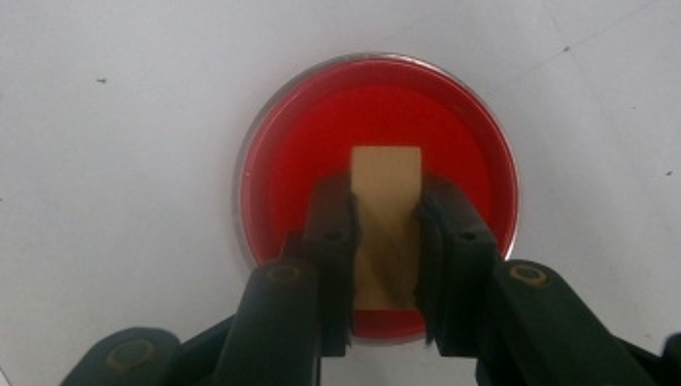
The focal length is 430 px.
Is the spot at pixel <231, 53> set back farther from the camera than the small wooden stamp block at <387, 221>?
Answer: yes
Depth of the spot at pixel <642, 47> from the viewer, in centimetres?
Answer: 13.9
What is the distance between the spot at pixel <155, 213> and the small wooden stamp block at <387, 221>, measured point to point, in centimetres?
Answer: 7.1
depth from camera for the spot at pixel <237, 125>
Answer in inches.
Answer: 5.0
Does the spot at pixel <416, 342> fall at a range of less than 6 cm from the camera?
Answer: no
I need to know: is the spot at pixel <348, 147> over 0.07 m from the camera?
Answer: yes
